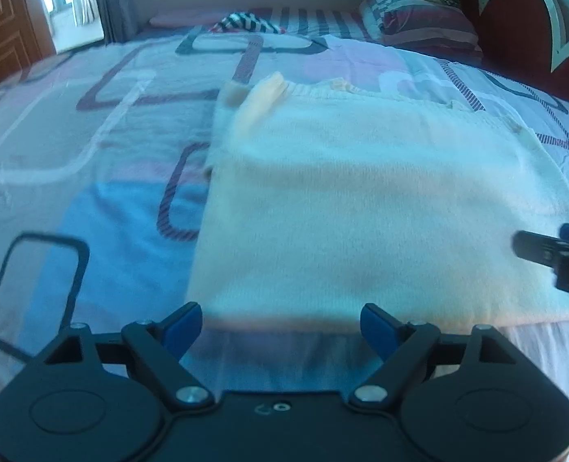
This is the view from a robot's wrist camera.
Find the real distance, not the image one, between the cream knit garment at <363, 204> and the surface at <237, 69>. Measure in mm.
They're about 280 millimetres apart.
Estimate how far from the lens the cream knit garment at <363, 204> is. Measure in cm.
Around 22.1 centimetres.
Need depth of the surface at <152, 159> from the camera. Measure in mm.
It's about 259 millimetres away.
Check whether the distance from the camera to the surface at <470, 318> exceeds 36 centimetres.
nope
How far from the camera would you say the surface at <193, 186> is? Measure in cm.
23.9 centimetres or so.
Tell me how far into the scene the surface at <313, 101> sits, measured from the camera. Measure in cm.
Estimated at 30.5 centimetres.
